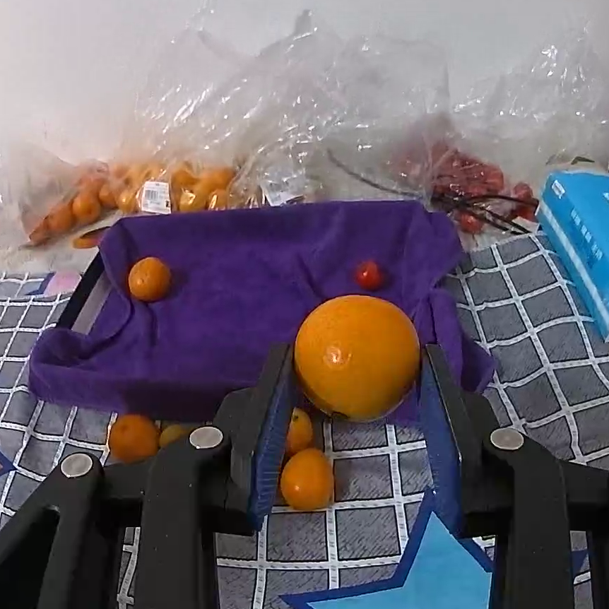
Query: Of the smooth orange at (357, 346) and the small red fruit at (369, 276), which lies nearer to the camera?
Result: smooth orange
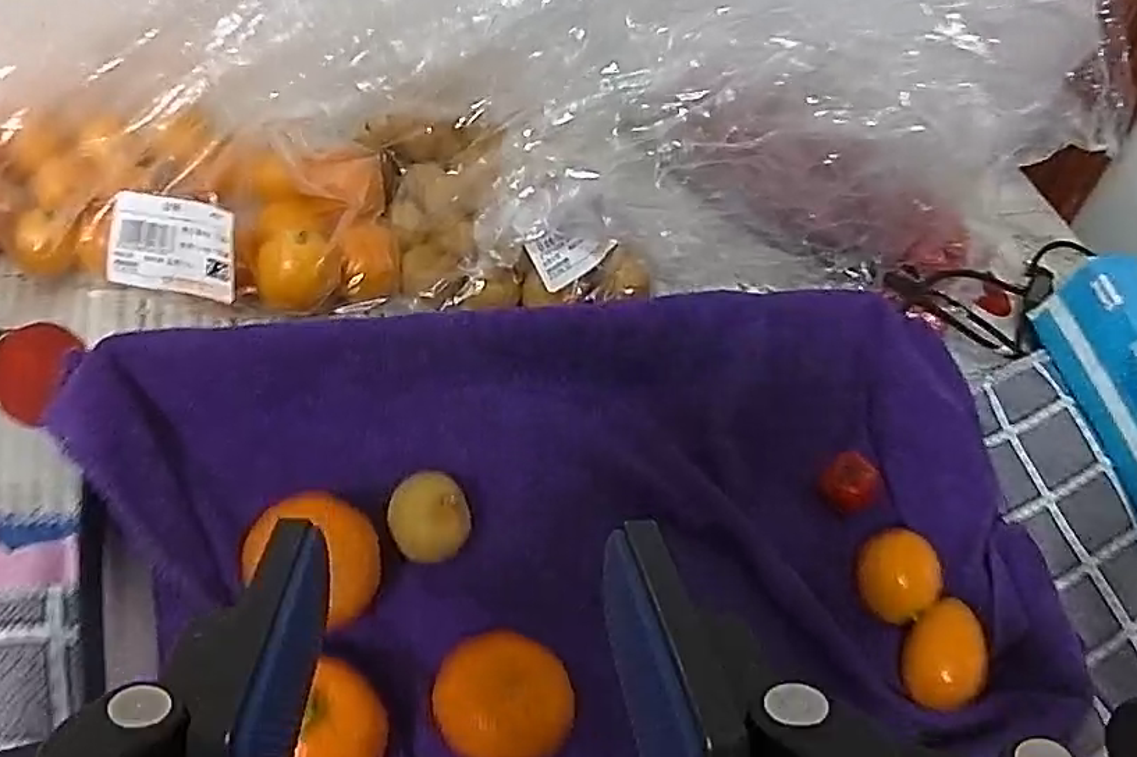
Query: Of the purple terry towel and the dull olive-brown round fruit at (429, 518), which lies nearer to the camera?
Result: dull olive-brown round fruit
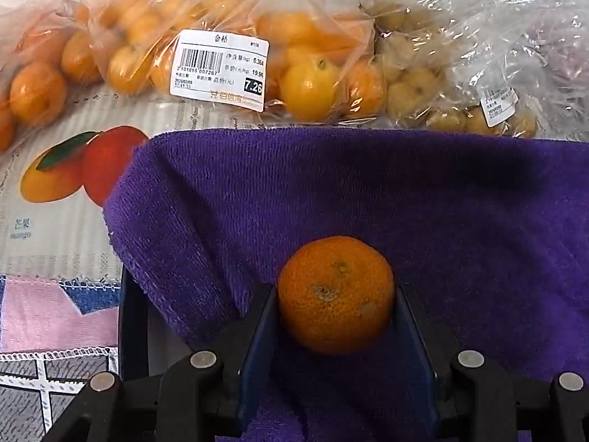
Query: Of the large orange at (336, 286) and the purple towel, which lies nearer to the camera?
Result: large orange
